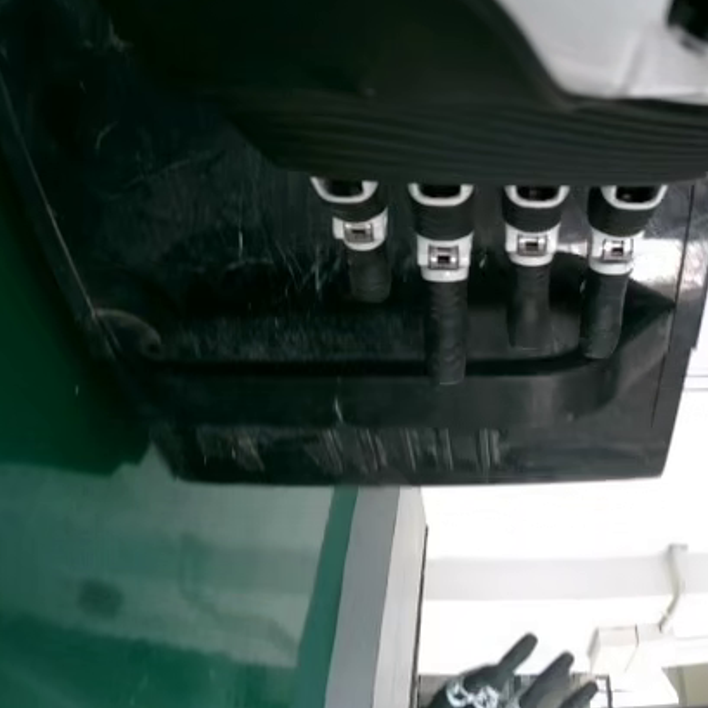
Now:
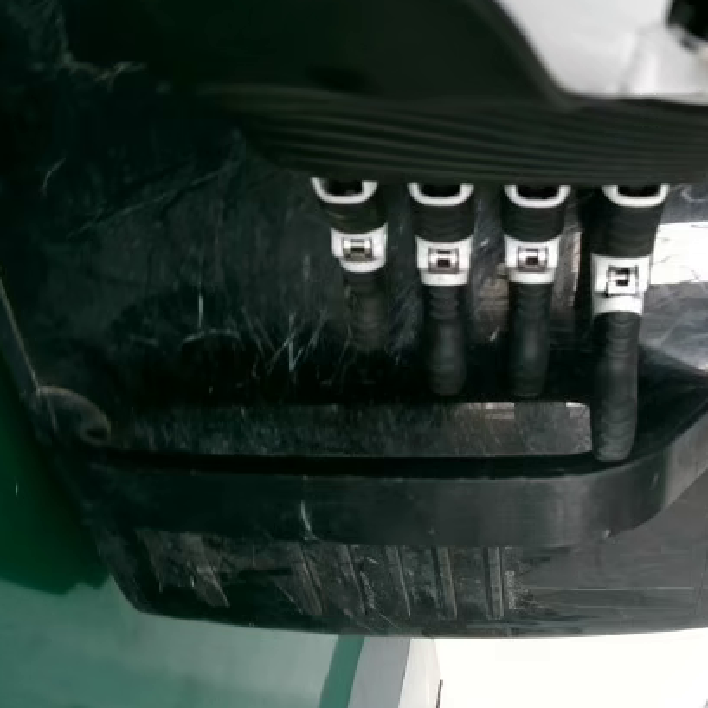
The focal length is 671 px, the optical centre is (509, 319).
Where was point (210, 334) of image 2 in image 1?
[249, 263]
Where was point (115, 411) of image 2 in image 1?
[162, 323]
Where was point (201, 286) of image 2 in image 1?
[241, 225]
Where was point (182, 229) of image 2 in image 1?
[225, 180]
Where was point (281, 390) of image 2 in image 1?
[309, 305]
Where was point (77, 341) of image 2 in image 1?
[129, 270]
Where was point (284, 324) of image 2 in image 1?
[312, 254]
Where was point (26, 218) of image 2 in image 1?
[80, 173]
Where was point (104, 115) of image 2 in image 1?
[151, 88]
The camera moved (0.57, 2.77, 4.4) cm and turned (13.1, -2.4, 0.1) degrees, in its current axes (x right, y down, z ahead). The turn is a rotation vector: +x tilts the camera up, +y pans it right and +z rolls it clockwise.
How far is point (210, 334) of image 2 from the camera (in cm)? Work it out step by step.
Same point in image 1: (249, 263)
Lens distortion: too large to triangulate
Estimated depth ≈ 18.8 cm
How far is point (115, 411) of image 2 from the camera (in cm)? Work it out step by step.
Same point in image 1: (162, 323)
Lens distortion: too large to triangulate
Estimated depth ≈ 20.2 cm
